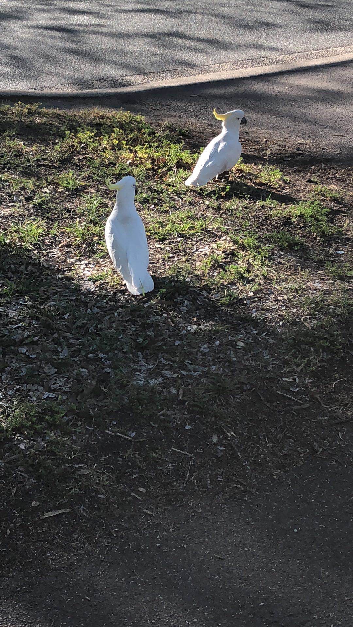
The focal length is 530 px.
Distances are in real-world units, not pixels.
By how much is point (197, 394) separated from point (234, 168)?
115 inches

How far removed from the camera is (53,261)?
3.82m

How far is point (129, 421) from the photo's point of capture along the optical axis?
2.70 meters

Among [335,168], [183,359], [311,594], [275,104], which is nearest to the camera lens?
[311,594]

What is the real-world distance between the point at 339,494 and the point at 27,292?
2.24 metres

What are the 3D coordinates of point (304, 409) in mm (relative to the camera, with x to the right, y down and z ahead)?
(688, 515, 2855)

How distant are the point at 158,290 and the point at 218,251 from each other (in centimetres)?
70

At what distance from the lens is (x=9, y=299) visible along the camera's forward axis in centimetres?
341

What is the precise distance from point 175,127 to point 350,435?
4.21 meters

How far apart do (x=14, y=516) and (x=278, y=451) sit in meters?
1.26

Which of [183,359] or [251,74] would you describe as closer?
[183,359]

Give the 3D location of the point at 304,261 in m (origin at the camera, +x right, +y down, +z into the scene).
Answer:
(0.96, -0.39, 3.99)

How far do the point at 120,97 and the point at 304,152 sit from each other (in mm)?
2493

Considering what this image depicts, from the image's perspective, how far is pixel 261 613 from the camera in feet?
6.61

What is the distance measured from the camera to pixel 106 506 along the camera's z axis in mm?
2346

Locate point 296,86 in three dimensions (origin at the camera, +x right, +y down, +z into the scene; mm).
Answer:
(1610, -3051, 7152)

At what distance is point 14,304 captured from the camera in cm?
338

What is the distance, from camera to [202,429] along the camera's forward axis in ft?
8.87

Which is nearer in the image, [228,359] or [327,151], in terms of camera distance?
[228,359]

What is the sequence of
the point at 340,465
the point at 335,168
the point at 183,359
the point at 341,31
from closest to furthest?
the point at 340,465 → the point at 183,359 → the point at 335,168 → the point at 341,31

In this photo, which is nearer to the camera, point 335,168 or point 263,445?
point 263,445

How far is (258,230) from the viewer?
14.1 ft

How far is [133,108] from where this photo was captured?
6.34 metres
